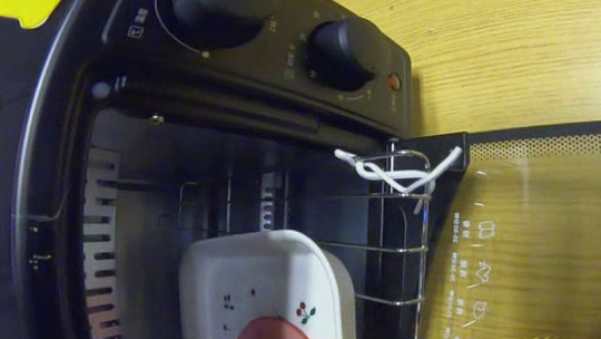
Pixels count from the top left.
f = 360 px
(1) The black toaster oven at x=252, y=44 is how far from the camera? Answer in cm. Roughly is fine.
Solution: 13 cm.
(2) Along the viewing direction, how far away is the point at x=67, y=225? Answer in cm. Roughly is fine.
Solution: 9 cm.
(3) Between the black toaster oven at x=252, y=44 and the point at x=96, y=42, what's the distance? Answer in cm. Roughly is fine.
Solution: 6 cm.
(4) Which one's further back, the point at x=158, y=128 or the point at x=363, y=12?
Solution: The point at x=363, y=12.
